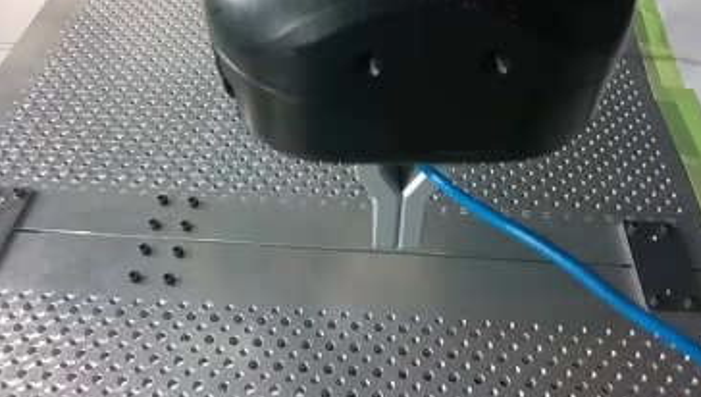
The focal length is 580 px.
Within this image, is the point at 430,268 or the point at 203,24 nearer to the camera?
the point at 430,268

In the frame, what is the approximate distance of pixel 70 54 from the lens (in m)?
0.732

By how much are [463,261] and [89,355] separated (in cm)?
32.7

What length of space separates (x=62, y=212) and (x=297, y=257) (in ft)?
0.769

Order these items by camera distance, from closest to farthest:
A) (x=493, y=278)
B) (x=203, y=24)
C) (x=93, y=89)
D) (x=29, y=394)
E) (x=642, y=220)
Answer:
(x=29, y=394) → (x=493, y=278) → (x=642, y=220) → (x=93, y=89) → (x=203, y=24)

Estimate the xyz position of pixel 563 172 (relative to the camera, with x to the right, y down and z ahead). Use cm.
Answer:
(22.1, -2.7, 60.9)

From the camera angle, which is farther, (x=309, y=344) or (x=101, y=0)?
(x=101, y=0)

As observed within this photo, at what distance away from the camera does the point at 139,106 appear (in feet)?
2.199

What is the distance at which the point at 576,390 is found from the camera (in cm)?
45.5

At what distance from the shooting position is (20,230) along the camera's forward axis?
21.75 inches

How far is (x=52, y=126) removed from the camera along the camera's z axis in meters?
0.647

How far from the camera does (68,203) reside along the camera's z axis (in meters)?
0.574

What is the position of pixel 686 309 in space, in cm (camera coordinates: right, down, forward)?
(28.7, 9.5, 50.0)

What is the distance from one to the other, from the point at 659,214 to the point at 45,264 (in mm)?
579

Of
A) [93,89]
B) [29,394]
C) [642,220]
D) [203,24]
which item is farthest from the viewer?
[203,24]

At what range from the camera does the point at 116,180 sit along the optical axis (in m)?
0.596

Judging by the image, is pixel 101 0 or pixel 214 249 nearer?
pixel 214 249

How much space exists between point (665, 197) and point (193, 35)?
0.584m

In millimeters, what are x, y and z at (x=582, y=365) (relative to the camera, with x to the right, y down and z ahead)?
(187, 134, 469)

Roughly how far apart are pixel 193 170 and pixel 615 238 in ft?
1.380

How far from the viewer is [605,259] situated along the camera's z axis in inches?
21.19

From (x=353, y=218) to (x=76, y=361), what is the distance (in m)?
0.267

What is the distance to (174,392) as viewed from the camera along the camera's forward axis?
45.0 centimetres
